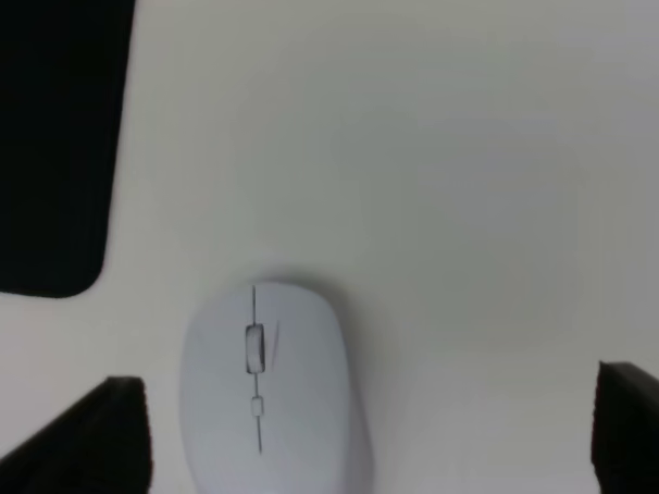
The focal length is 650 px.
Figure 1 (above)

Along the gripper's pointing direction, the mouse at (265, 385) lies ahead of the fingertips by ninety-one millimetres.
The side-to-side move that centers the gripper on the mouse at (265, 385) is thirty-two millimetres to the left.
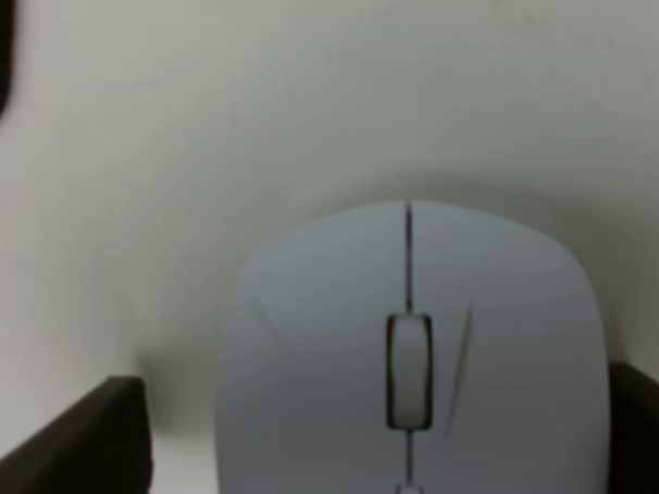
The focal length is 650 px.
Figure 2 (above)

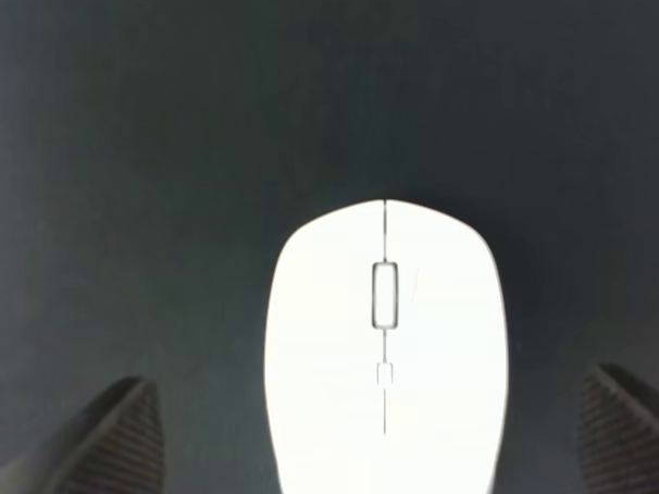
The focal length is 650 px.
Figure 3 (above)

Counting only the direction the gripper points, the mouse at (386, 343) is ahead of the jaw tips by thirty-six millimetres.
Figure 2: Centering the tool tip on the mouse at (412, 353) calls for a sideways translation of five millimetres to the right.
